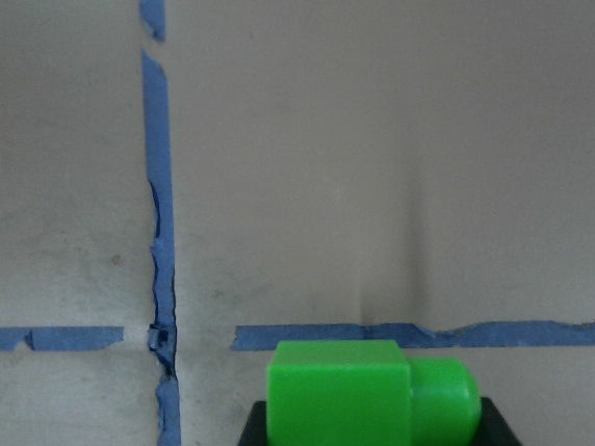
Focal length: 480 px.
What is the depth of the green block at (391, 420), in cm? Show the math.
Real size ≈ 5.8 cm
Edge pixels: (267, 420), (477, 420)
Size in pixels = 477 - 267 = 210 px
Distance from the camera = focal length * real size / size in pixels = 480 * 5.8 / 210 = 13.3 cm
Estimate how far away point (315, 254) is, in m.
0.193
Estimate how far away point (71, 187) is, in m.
0.198
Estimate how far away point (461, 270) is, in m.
0.191
